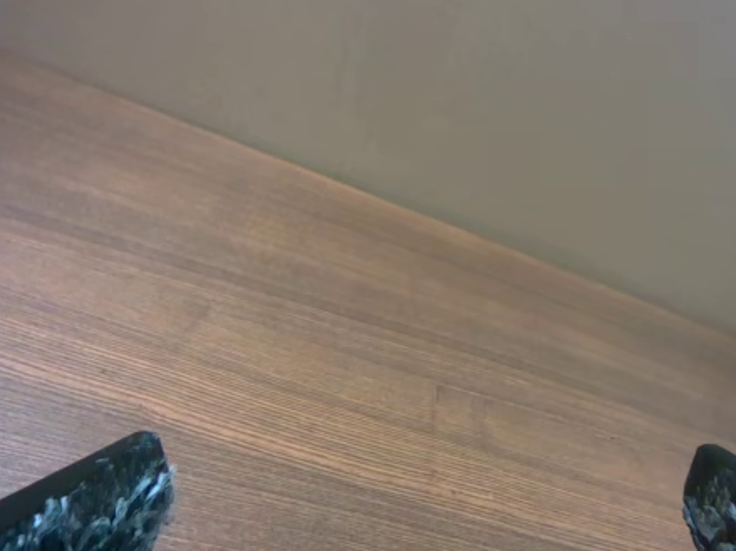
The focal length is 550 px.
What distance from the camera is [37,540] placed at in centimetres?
7.0

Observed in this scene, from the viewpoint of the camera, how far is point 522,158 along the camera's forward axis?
0.59 m

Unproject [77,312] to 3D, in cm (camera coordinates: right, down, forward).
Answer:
(-16.6, 2.1, 33.6)

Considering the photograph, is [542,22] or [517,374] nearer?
[517,374]

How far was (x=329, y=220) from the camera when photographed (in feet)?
1.75

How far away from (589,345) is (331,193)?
0.30 m

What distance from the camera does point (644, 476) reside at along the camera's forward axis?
1.232 feet

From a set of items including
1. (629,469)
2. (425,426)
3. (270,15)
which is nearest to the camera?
(425,426)

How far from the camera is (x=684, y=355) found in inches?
21.93

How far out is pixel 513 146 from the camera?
1.915ft

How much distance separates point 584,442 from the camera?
1.260 ft

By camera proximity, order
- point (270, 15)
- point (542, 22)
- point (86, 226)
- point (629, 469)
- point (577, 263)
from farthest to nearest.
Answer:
point (577, 263) > point (270, 15) > point (542, 22) > point (86, 226) > point (629, 469)

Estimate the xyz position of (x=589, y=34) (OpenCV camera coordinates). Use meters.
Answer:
(0.220, -0.241, 0.516)

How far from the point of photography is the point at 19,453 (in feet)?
0.84

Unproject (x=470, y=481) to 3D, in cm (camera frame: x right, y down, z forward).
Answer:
(6.2, 12.4, 32.1)

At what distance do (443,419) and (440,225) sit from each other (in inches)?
11.77

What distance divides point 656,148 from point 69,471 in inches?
24.51

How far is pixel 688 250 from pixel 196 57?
0.59 metres

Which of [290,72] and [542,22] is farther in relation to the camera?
[290,72]

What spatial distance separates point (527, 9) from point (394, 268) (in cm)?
28.6

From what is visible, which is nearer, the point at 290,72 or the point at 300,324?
the point at 300,324

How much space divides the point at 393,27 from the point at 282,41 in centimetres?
11.3

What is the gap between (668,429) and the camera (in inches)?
17.05
